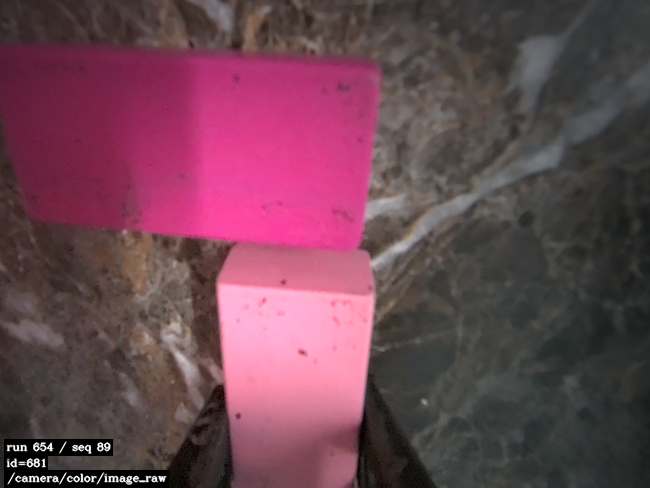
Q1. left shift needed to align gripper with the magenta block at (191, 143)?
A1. yes

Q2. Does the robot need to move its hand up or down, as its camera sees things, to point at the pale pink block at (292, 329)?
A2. up

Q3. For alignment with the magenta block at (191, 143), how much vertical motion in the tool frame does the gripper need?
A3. up by 6.7 cm

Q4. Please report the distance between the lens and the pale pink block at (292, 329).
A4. 7.0 cm

